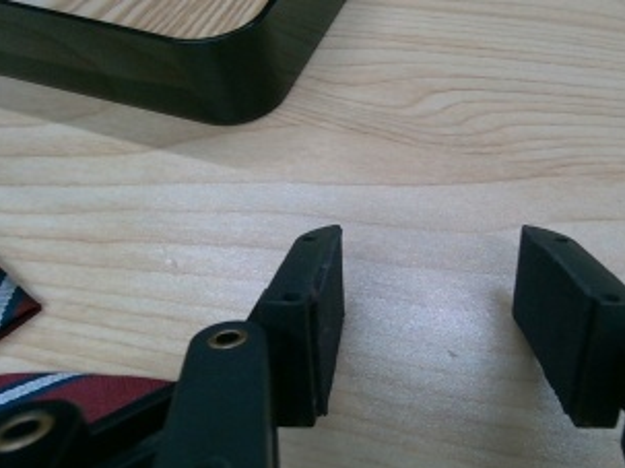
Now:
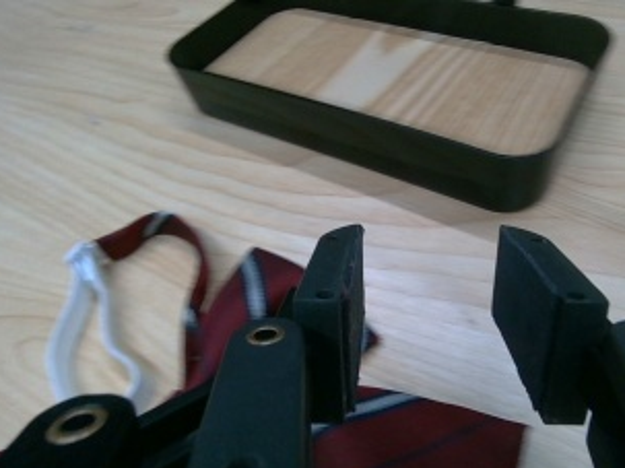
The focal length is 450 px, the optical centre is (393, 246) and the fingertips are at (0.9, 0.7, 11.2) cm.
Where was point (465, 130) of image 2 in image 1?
[182, 26]
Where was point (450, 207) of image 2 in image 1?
[164, 126]
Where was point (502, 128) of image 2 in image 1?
[226, 20]
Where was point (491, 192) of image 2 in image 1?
[203, 98]
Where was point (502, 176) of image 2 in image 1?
[199, 70]
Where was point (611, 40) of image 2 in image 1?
out of view
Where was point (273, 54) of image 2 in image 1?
out of view
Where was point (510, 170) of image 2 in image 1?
[202, 59]
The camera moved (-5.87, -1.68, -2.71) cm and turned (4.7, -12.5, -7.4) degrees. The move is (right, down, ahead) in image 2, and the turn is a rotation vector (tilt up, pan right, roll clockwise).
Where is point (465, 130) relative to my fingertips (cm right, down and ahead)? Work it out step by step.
Match in image 1: (182, 26)
Lens distortion: small
Without the rotation = (182, 26) rotated by (-4.7, 12.5, 7.4) degrees = (321, 66)
Disparity in x = 321 − 465 = -144 px
Pixels from centre = 321 − 393 = -72 px
Depth = (focal length × move right − pixels from centre × move ahead) ÷ disparity = (450 × (-5.87) − (-72) × (-2.71)) ÷ (-144) = (-2641.5 − 195.12) ÷ (-144) = -2836.62 ÷ (-144) = 19.7 cm
Right of the camera = (x − centre x) × depth ÷ focal length = (465 − 393) × 19.7 ÷ 450 = 3.2 cm
Down from the camera = (y − centre y) × depth ÷ focal length = (130 − 246) × 19.7 ÷ 450 = -5.1 cm
Offset = (right, down, depth) − fingertips = (3.2, -5.1, 19.7) − (0.9, 0.7, 11.2) = (2.3, -5.8, 8.5) cm
Between the fingers? no
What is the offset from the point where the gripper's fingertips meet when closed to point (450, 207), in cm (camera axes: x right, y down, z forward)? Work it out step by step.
Match in image 1: (164, 126)
Lens distortion: small
Without the rotation = (164, 126) rotated by (-4.7, 12.5, 7.4) degrees = (293, 153)
Disparity in x = 293 − 450 = -157 px
Pixels from centre = 293 − 393 = -100 px
Depth = (focal length × move right − pixels from centre × move ahead) ÷ disparity = (450 × (-5.87) − (-100) × (-2.71)) ÷ (-157) = (-2641.5 − 271) ÷ (-157) = -2912.5 ÷ (-157) = 18.6 cm
Right of the camera = (x − centre x) × depth ÷ focal length = (450 − 393) × 18.6 ÷ 450 = 2.4 cm
Down from the camera = (y − centre y) × depth ÷ focal length = (207 − 246) × 18.6 ÷ 450 = -1.6 cm
Offset = (right, down, depth) − fingertips = (2.4, -1.6, 18.6) − (0.9, 0.7, 11.2) = (1.5, -2.3, 7.4) cm
Between the fingers? no
